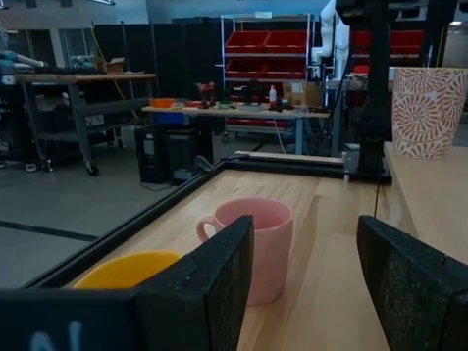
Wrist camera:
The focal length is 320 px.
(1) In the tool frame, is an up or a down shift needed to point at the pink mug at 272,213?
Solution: Shift down.
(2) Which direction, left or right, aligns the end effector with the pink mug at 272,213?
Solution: The pink mug at 272,213? left.
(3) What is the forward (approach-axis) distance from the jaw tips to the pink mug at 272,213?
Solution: Close to 25.4 centimetres.
